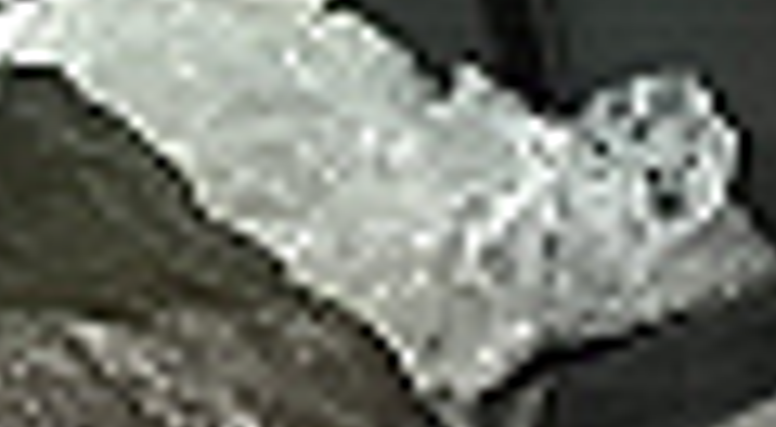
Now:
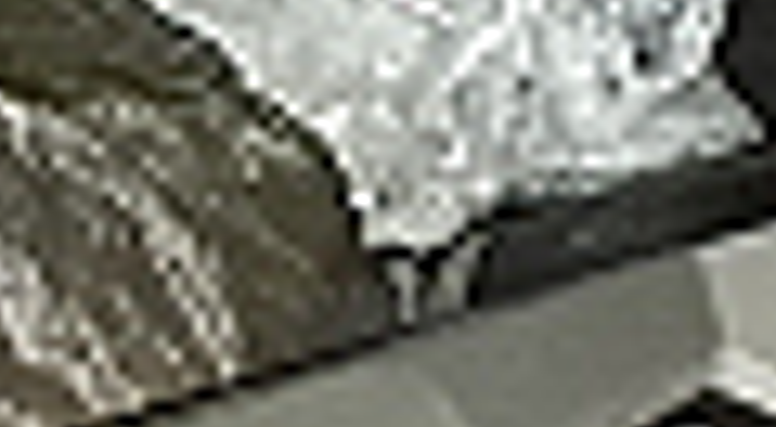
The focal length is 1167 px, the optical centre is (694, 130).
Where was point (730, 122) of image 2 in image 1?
[752, 254]
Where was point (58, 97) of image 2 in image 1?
[133, 315]
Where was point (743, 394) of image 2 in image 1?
out of view
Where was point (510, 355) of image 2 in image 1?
out of view
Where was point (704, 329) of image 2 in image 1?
out of view
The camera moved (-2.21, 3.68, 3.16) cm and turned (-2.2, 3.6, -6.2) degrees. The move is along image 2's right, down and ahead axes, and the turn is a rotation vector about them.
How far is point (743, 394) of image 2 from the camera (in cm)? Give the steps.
Match in image 1: out of view, so can't triangulate
Depth: about 28.9 cm
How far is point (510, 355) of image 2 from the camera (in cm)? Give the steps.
Match in image 1: out of view, so can't triangulate
Depth: about 21.3 cm
